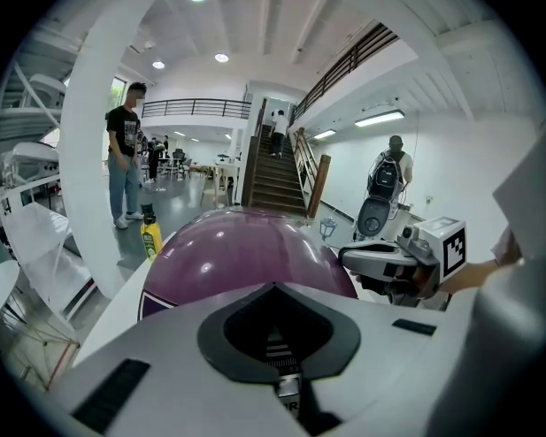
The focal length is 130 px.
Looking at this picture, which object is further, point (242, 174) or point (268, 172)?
point (268, 172)

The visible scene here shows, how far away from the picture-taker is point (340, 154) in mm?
3725

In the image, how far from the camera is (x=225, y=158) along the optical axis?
4.88 metres

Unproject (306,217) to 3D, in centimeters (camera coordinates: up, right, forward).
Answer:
(2.7, 70.1, 274.4)

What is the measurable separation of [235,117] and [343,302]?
664.7 cm

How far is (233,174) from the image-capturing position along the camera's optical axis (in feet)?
7.64

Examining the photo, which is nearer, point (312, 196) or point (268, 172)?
point (312, 196)

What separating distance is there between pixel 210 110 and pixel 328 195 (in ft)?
19.86

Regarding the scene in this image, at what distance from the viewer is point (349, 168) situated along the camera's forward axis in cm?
330.9

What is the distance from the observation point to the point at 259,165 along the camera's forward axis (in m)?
3.45

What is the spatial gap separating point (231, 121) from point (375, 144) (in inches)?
213.09

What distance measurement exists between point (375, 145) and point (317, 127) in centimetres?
213.8

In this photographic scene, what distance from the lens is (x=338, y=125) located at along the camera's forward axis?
332.5cm

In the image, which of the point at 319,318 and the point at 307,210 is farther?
the point at 307,210

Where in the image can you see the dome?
(245, 254)

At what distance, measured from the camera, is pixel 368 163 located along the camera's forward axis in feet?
8.79

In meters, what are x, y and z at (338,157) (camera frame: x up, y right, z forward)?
(1.930, 2.093, 3.809)

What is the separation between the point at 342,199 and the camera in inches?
138.68
